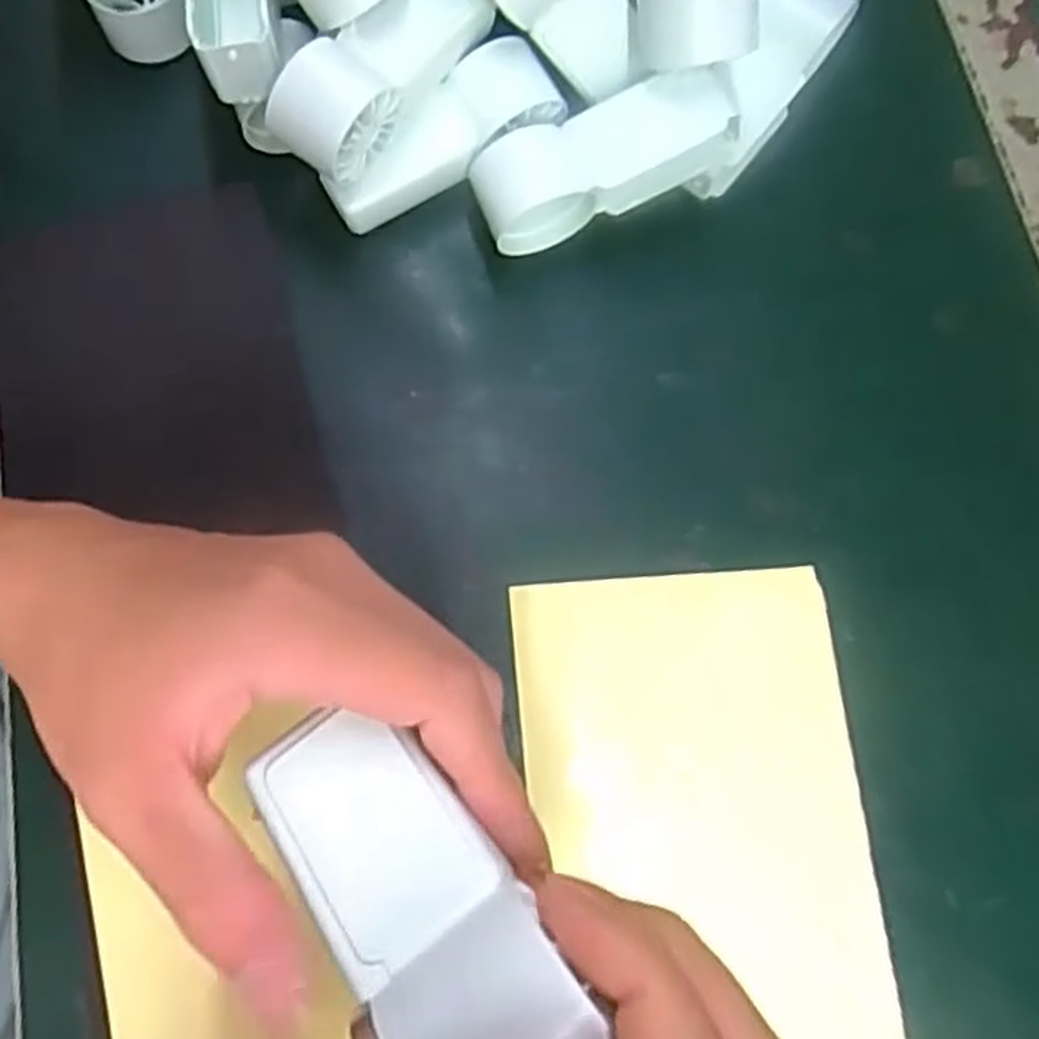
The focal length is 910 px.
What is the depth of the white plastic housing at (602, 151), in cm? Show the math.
Edge pixels: (481, 210), (736, 108)
Real size: about 10.1 cm
Apparent size = sqrt((736 - 481)^2 + (210 - 108)^2) = 275 px
Distance = focal length * real size / apparent size = 910 * 10.1 / 275 = 33.4 cm
